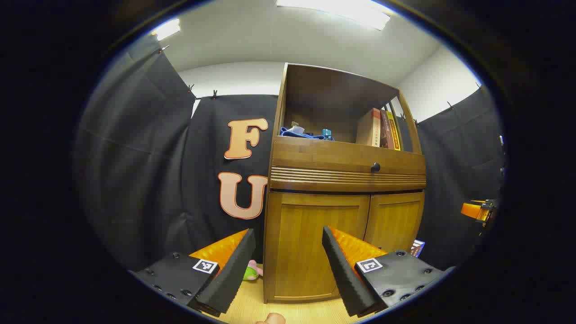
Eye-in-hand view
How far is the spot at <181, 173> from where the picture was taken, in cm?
I'd say 75.0 cm.
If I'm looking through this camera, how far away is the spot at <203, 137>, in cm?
Maybe 88.5 cm.
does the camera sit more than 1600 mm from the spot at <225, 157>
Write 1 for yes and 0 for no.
0
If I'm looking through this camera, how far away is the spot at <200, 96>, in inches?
Depth: 40.4 in.
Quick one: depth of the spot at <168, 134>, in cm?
That's 65.8 cm.
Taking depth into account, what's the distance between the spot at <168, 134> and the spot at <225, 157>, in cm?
They're about 43.7 cm apart.
